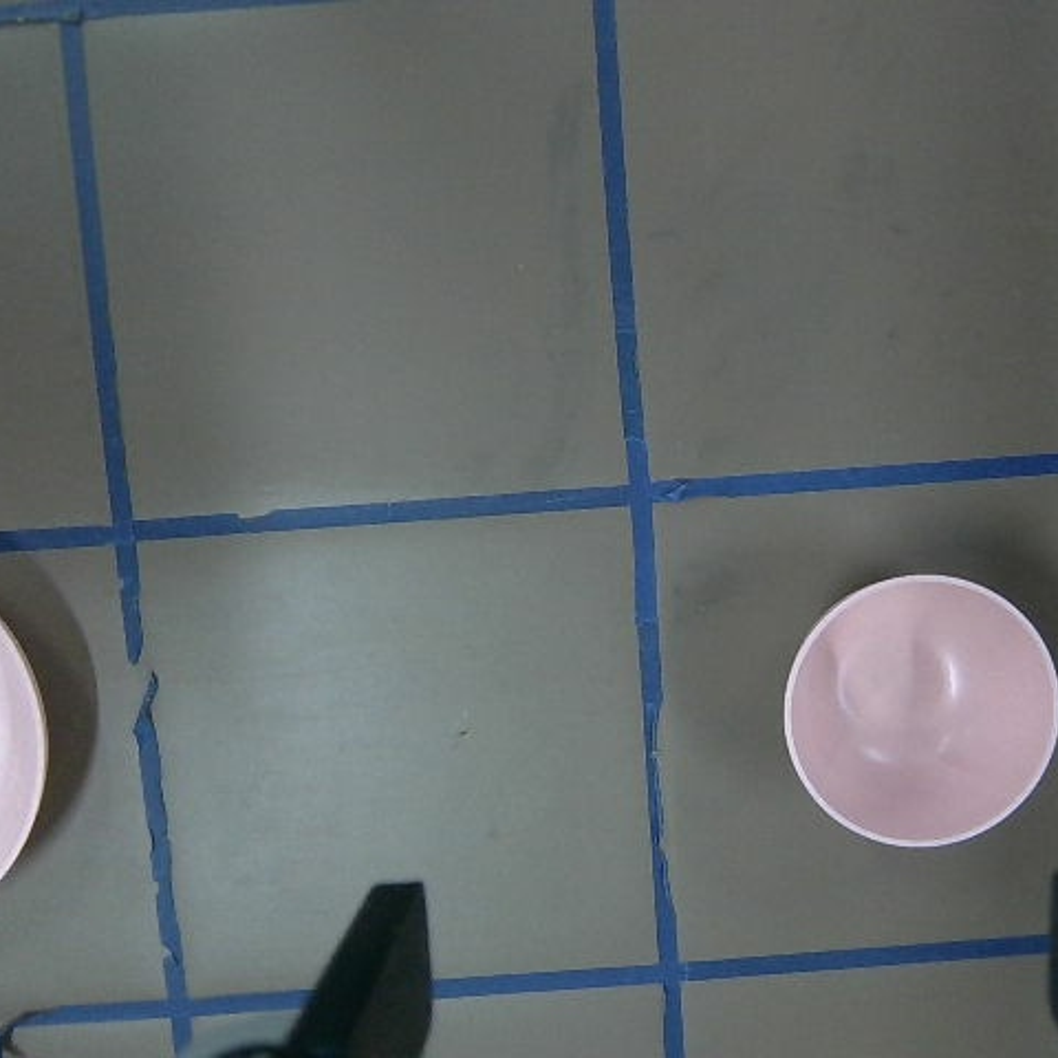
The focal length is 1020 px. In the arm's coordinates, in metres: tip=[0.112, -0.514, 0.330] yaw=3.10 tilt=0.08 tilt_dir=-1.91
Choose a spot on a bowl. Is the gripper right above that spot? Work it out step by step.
Bowl: at (924, 682)
Going straight down, the gripper lands at: (673, 633)
Gap right in the picture ~ 0.116 m
Gap up in the picture ~ -0.025 m
Picture right, in the arm's axes = (cos(yaw), sin(yaw)) = (cos(3.10), sin(3.10)) = (-0.999, 0.042)
Picture up, in the arm's axes = (-sin(yaw), cos(yaw)) = (-0.042, -0.999)
Move = gap right * picture right + gap up * picture up = 0.116 * (-0.999, 0.042) + (-0.025) * (-0.042, -0.999) = (-0.115, 0.030) m
Goal = tip + move = (0.112, -0.514) + (-0.115, 0.030) = (-0.003, -0.484) m
Distance to move = sqrt((-0.115)**2 + 0.030**2) = 0.119 m
Lined up (within 0.02 m)? 0.119 >= 0.02, so no
